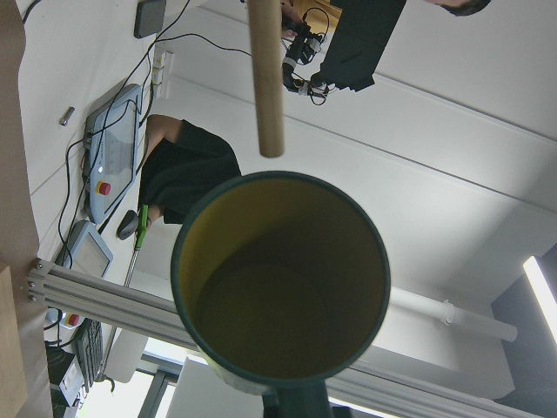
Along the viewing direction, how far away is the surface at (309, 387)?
~120 mm
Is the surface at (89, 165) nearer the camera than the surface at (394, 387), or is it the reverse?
the surface at (394, 387)
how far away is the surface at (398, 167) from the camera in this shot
~2575 mm
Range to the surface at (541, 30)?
~2015 mm
